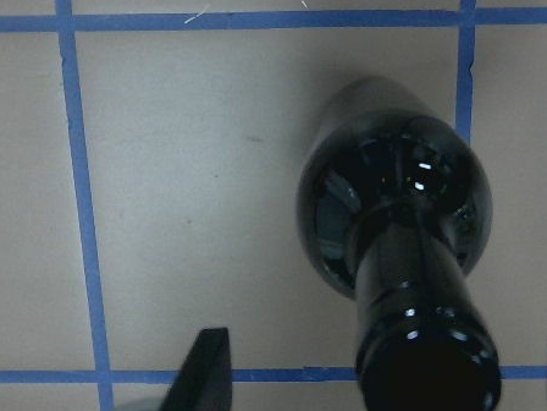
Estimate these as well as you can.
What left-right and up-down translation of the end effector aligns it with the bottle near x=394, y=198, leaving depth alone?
The move is 0.2 inches right and 1.4 inches up.
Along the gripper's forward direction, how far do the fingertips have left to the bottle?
1.0 inches in the pointing direction.
